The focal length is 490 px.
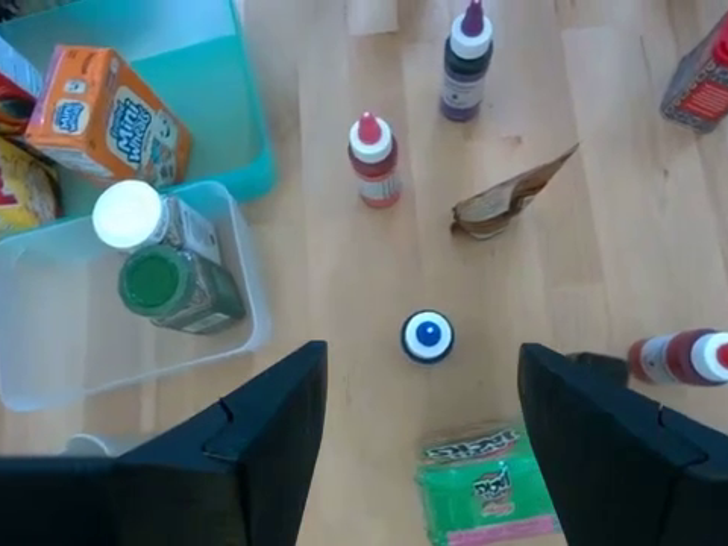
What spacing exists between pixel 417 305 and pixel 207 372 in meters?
0.178

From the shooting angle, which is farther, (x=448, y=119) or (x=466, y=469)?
(x=448, y=119)

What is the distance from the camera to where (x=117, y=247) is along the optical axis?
30.8 centimetres

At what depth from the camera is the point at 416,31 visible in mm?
443

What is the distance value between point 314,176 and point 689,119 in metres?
0.310

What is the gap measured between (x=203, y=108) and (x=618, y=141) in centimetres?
36.1

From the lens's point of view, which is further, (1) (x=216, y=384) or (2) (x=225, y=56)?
(2) (x=225, y=56)

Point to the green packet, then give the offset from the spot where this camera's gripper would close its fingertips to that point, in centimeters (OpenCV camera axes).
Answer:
(487, 486), offset (4.9, 8.7, 13.4)

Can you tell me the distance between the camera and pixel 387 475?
36.7 cm

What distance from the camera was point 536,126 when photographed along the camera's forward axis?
412 millimetres

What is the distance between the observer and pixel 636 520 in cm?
6.3

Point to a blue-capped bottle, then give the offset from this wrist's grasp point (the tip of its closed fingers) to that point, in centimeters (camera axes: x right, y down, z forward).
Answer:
(429,334), offset (2.6, 1.6, 17.7)

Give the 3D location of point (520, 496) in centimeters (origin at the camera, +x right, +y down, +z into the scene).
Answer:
(7.8, 11.2, 24.1)

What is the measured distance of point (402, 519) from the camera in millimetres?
359

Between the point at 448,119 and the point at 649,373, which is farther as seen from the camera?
the point at 448,119

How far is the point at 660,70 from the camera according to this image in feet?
1.351

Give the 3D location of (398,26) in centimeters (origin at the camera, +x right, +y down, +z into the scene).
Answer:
(3.1, -22.4, 44.5)

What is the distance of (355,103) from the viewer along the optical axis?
433 millimetres

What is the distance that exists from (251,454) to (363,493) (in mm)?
337
